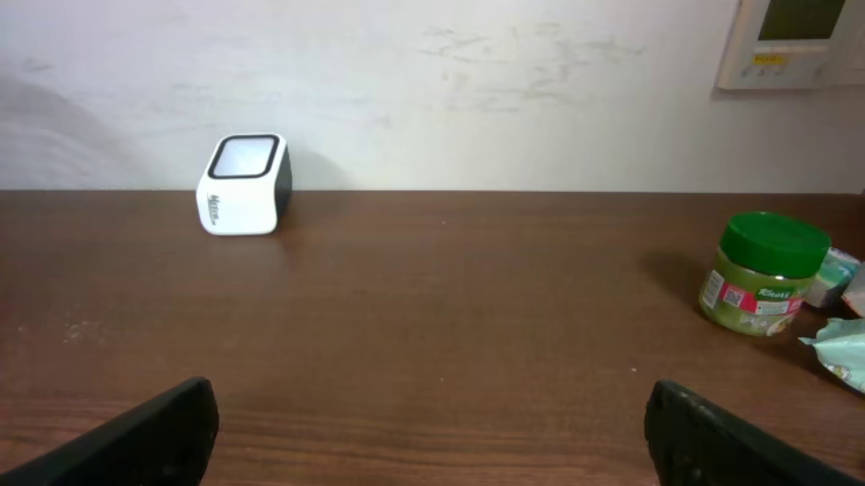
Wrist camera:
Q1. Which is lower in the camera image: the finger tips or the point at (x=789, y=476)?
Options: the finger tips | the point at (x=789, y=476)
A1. the point at (x=789, y=476)

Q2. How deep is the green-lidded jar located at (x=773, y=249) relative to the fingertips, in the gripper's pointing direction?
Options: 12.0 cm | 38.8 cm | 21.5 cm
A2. 21.5 cm

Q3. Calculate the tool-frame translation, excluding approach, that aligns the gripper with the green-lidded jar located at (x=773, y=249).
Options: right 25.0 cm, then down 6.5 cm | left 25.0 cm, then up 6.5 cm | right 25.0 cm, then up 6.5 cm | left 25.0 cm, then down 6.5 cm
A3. right 25.0 cm, then down 6.5 cm

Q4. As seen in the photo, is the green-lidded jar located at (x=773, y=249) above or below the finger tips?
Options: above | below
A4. above

